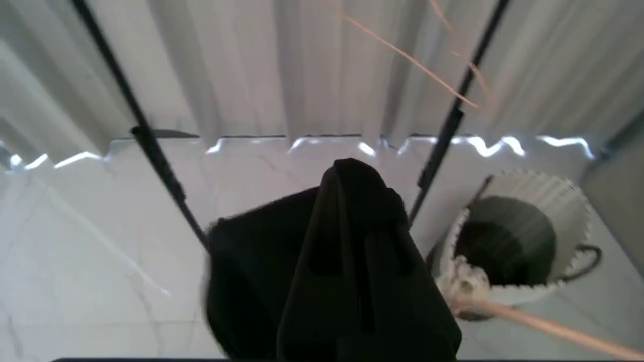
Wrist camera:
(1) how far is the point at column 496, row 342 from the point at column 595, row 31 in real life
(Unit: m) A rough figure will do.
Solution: About 1.2 m
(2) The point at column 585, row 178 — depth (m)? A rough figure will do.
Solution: About 1.5 m
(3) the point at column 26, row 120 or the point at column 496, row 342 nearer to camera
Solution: The point at column 496, row 342
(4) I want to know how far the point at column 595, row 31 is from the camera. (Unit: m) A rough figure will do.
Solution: About 1.2 m
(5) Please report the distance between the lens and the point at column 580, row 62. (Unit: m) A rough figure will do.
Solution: About 1.3 m
